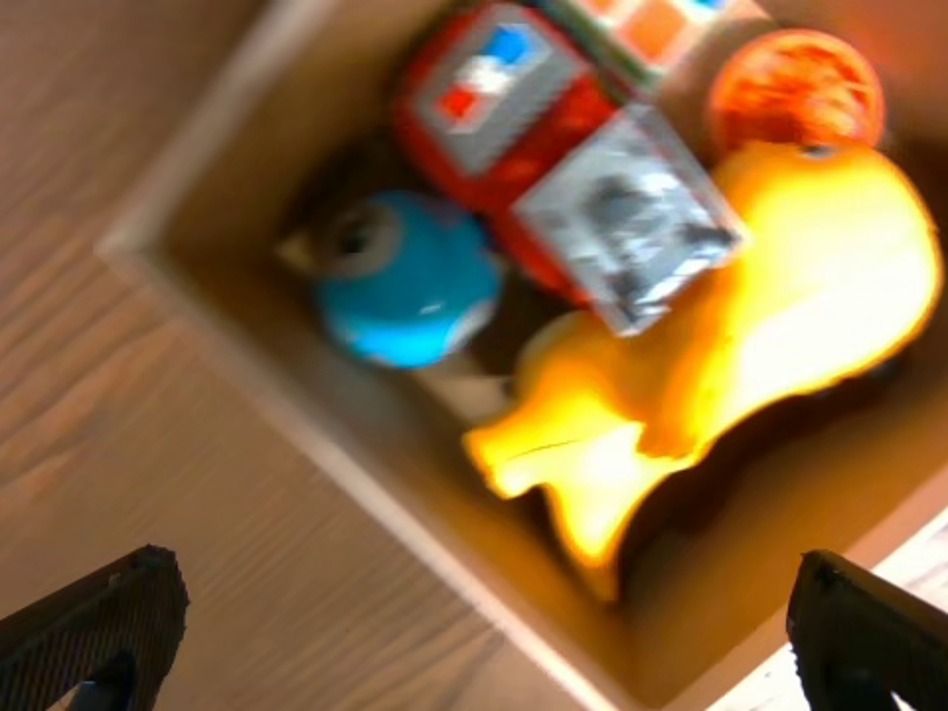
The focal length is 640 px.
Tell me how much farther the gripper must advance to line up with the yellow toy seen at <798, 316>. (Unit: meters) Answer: 0.076 meters in the pointing direction.
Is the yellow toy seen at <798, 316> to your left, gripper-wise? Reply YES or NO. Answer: NO
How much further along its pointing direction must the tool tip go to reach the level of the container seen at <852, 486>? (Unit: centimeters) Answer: 6.8 centimeters more.
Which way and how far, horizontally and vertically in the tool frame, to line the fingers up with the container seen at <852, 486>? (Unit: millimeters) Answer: It's 101 millimeters to the right and 35 millimeters down.
